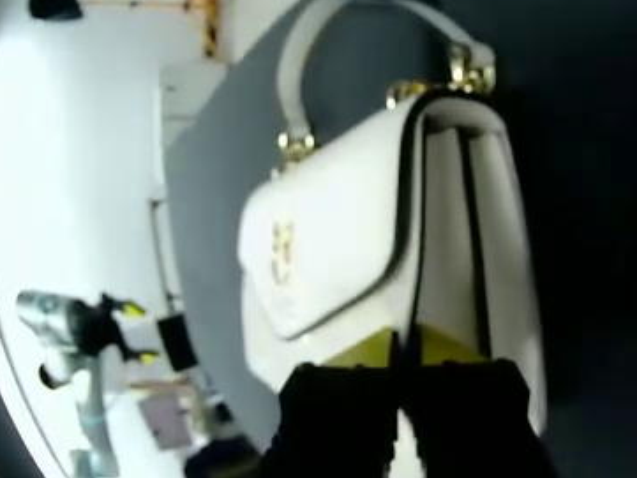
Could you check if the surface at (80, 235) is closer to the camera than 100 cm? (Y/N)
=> N
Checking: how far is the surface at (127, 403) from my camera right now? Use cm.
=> Close to 284.8 cm.
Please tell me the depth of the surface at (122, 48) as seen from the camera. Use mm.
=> Roughly 2522 mm.
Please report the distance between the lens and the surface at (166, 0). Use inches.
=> 102.3 in, roughly.
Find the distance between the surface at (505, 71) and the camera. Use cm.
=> I'd say 12.6 cm.
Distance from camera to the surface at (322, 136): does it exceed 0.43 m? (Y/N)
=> N
